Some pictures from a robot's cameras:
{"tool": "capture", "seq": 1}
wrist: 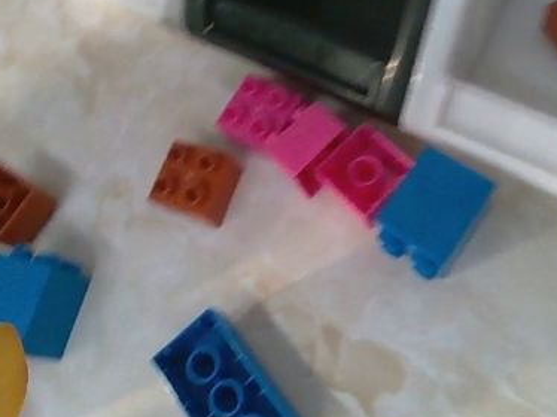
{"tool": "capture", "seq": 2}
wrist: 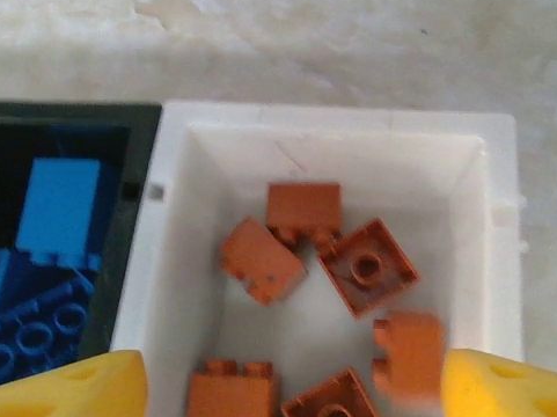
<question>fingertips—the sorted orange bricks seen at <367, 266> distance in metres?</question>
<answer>0.102 metres</answer>
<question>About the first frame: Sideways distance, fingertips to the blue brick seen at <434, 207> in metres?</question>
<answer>0.048 metres right</answer>
